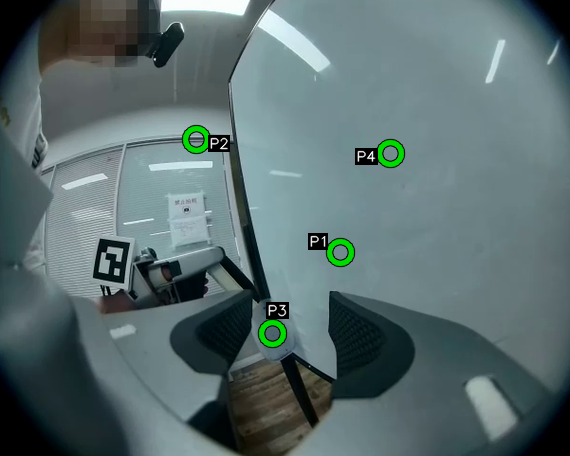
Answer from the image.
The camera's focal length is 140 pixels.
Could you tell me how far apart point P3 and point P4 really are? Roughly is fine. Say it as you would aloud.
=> twenty-eight centimetres
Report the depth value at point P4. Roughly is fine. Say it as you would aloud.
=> nine centimetres
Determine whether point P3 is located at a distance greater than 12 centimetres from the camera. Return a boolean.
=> true
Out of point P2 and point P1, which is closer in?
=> point P1
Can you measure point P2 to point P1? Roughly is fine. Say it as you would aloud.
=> one hundred eighty-one centimetres
